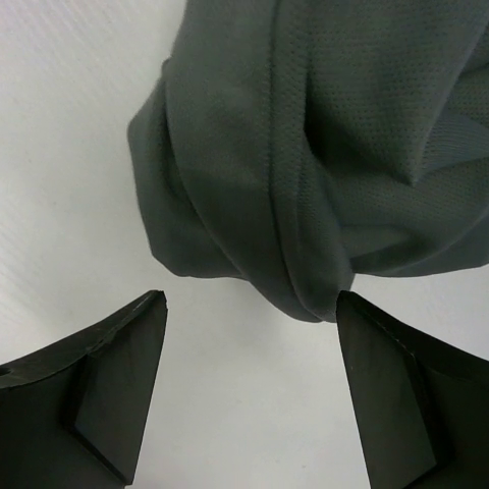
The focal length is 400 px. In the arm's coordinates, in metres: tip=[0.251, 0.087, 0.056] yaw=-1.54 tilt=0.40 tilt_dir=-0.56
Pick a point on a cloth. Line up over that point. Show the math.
Cloth: at (317, 142)
Going straight down, the gripper lands at: (224, 229)
Error right in the image ≈ 0.019 m
Error up in the image ≈ 0.060 m
Image right, in the arm's axes = (cos(yaw), sin(yaw)) = (cos(-1.54), sin(-1.54)) = (0.031, -1.000)
Image up, in the arm's axes = (-sin(yaw), cos(yaw)) = (1.000, 0.031)
Move = error right × image right + error up × image up = 0.019 × (0.031, -1.000) + 0.060 × (1.000, 0.031) = (0.061, -0.017) m
New position = tip + move = (0.251, 0.087) + (0.061, -0.017) = (0.312, 0.070) m
Distance to move = √(0.061² + (-0.017)²) = 0.063 m
Lined up before moving (within 0.02 m)? 0.063 ≥ 0.02, so no
